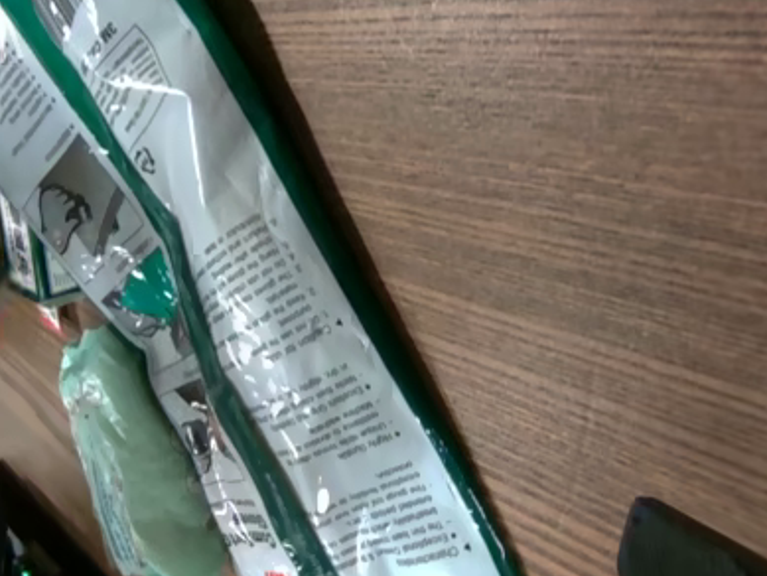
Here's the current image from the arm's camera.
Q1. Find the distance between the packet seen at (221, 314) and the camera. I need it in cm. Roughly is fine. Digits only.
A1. 19

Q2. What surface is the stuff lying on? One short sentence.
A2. It's lying on a brown wood-grain surface.

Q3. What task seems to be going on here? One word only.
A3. Picking

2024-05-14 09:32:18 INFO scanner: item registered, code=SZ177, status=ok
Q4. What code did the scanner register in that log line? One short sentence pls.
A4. The scanner registered code SZ177.

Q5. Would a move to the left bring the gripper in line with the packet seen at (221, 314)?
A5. yes

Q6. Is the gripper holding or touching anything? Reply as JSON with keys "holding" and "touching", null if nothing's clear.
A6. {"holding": null, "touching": null}

